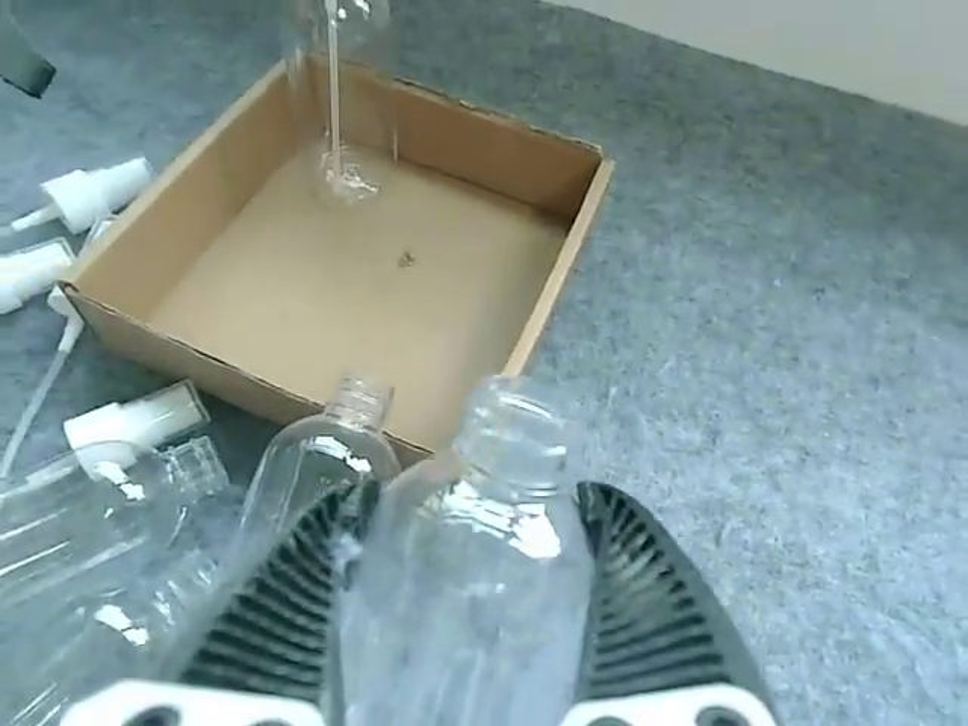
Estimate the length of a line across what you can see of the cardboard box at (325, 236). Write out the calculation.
Physical size ~ 15.4 cm
Edges: (168, 168), (541, 331)
Size in the image = sqrt((541 - 168)**2 + (331 - 168)**2) = 407 px
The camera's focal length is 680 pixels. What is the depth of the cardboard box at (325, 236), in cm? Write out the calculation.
Distance = focal length * physical size / size in the image = 680 * 15.4 / 407 = 25.7 cm
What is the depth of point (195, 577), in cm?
22.1
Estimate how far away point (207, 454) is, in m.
0.226
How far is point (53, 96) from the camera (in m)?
0.332
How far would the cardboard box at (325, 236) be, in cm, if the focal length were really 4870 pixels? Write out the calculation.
Distance = focal length * physical size / size in the image = 4870 * 15.4 / 407 = 184.3 cm
